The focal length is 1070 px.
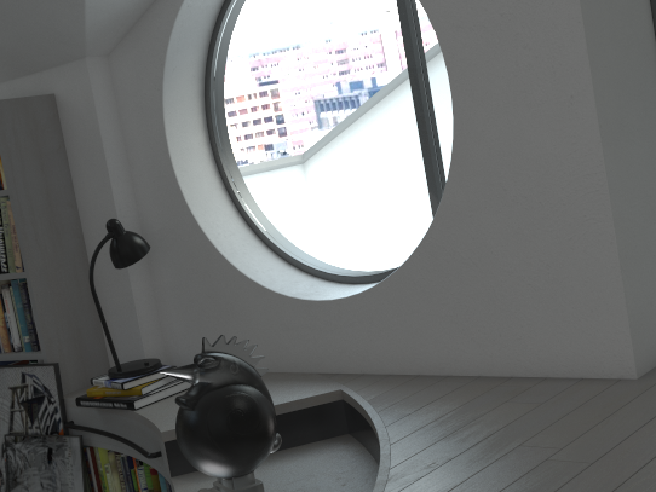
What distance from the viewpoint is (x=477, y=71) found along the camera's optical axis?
365 cm

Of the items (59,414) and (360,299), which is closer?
(360,299)

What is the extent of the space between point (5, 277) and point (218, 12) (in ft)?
5.04

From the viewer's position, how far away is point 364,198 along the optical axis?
24.3 meters

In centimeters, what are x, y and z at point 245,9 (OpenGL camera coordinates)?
(-262, 748, -3383)

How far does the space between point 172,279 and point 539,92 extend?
2.00 metres

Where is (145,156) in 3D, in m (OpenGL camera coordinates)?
(-0.82, 0.40, -4.78)

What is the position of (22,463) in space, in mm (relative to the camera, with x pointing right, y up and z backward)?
(-1397, -997, -4805)

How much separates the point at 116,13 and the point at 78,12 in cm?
20

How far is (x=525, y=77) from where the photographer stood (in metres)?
3.55

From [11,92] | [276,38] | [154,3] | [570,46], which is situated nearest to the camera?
[570,46]

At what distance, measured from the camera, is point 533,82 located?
3.54m

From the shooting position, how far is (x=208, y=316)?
15.5 feet

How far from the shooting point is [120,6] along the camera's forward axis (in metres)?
4.43

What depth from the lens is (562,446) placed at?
9.76 feet

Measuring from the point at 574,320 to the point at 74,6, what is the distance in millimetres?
2306

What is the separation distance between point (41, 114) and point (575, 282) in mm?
2555

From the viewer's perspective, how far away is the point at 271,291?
175 inches

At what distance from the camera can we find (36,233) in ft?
15.6

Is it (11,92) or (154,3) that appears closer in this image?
(154,3)

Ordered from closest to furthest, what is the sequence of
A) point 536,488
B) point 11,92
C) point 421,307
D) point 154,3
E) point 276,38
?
point 536,488 → point 421,307 → point 154,3 → point 11,92 → point 276,38

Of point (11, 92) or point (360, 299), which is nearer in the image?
point (360, 299)

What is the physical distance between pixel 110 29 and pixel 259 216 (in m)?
17.0
